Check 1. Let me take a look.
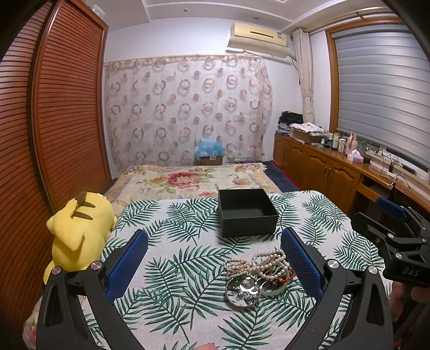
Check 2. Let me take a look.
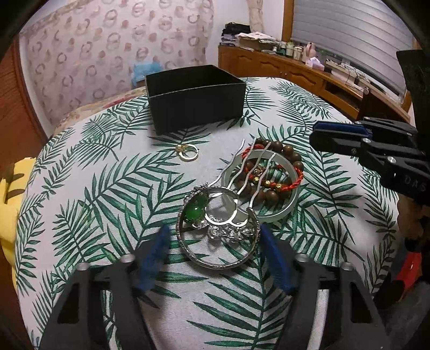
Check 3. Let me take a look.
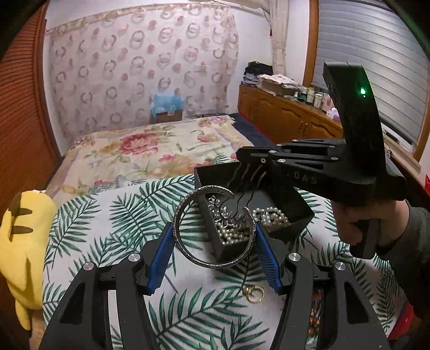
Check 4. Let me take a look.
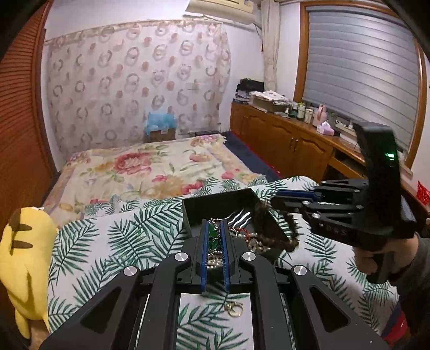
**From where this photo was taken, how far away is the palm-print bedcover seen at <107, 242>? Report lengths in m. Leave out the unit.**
0.234

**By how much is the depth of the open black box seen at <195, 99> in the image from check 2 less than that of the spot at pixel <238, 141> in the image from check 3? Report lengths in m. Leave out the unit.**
0.887

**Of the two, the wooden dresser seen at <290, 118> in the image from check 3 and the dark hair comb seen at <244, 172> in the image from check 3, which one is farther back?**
wooden dresser

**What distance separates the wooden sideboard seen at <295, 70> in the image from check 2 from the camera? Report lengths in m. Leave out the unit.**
1.037

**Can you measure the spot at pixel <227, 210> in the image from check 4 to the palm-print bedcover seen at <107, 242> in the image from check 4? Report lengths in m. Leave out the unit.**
0.229

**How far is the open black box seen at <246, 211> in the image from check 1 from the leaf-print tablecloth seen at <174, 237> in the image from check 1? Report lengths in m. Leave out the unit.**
0.206

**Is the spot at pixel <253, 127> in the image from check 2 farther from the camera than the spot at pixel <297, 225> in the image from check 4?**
no

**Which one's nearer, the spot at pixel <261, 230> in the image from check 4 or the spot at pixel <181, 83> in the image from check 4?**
spot at pixel <261, 230> in the image from check 4

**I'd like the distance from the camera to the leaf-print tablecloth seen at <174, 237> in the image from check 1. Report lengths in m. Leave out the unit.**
0.361

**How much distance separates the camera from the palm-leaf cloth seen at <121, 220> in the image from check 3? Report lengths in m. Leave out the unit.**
0.221

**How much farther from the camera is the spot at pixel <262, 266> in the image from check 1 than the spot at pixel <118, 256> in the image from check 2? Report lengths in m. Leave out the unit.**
0.153

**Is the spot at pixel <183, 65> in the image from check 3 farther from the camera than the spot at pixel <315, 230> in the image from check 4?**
yes

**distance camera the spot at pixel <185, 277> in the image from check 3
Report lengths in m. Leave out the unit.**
0.172

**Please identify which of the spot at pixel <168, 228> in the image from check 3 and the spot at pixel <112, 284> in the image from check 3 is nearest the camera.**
spot at pixel <112, 284> in the image from check 3

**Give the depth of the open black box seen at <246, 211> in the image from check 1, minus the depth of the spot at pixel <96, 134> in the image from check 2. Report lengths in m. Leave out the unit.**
0.234

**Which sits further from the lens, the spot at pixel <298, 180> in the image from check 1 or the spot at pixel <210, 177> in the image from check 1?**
spot at pixel <298, 180> in the image from check 1

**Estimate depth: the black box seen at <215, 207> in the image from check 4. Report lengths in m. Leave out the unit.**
0.290

